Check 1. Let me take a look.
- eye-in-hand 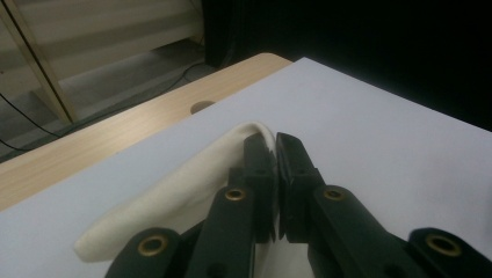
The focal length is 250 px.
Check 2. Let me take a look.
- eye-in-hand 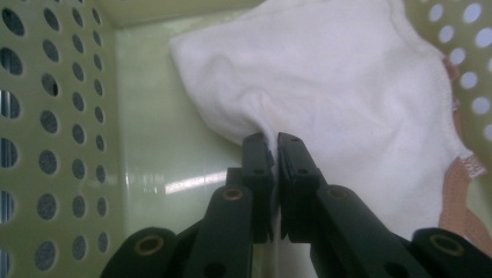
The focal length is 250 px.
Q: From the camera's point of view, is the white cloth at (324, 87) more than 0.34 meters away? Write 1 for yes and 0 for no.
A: 0
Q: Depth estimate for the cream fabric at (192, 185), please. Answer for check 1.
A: The picture puts the cream fabric at (192, 185) at a depth of 0.140 meters.
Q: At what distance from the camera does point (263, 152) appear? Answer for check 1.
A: The distance between the lens and point (263, 152) is 0.094 meters.
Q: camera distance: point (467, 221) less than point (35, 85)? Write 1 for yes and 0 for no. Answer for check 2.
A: 0
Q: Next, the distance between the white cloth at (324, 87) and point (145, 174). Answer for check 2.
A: From the white cloth at (324, 87) to point (145, 174) it is 0.109 meters.
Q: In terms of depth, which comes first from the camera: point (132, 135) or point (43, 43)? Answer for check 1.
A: Between point (132, 135) and point (43, 43), the one closer to the camera is point (132, 135).
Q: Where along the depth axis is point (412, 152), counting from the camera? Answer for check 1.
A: The range from the camera to point (412, 152) is 0.328 meters.
